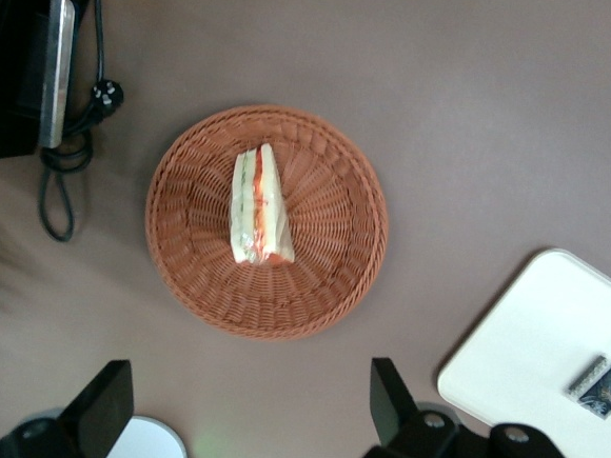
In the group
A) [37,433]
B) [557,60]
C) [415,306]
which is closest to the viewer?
[37,433]

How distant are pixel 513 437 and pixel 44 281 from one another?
646 millimetres

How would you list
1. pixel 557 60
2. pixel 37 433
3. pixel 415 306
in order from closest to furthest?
pixel 37 433 → pixel 557 60 → pixel 415 306

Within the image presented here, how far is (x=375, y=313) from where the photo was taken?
57.5cm

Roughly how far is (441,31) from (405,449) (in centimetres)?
49.8

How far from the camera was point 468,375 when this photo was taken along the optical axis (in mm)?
591

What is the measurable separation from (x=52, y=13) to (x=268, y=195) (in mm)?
272

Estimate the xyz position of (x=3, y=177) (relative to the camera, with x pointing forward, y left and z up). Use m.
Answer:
(0.544, 0.405, 0.069)

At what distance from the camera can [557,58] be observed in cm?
48.0

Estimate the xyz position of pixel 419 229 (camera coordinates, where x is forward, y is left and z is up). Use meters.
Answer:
(0.542, -0.152, 0.000)

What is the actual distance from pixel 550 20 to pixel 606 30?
65 millimetres

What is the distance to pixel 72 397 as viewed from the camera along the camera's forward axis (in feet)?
2.075

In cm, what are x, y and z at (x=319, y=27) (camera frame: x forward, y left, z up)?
(48.3, -1.7, 23.8)

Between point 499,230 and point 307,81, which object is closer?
point 307,81

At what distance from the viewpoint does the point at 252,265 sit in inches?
21.32

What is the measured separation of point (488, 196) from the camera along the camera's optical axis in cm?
52.6

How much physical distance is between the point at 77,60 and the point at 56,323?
373 millimetres

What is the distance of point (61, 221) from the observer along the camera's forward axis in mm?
556

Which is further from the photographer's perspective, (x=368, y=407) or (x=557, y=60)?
(x=368, y=407)

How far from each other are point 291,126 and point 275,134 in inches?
1.19

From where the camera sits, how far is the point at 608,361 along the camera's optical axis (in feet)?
1.864

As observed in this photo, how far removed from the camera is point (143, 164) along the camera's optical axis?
1.749 ft
